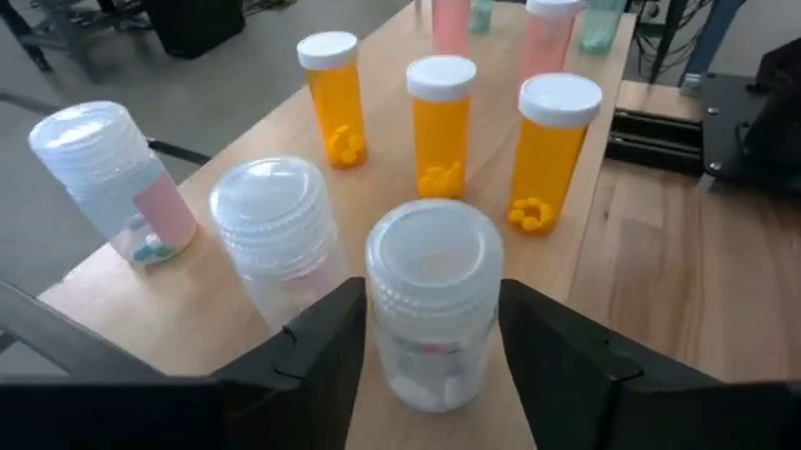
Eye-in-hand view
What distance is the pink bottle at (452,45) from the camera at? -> ~0.26 meters
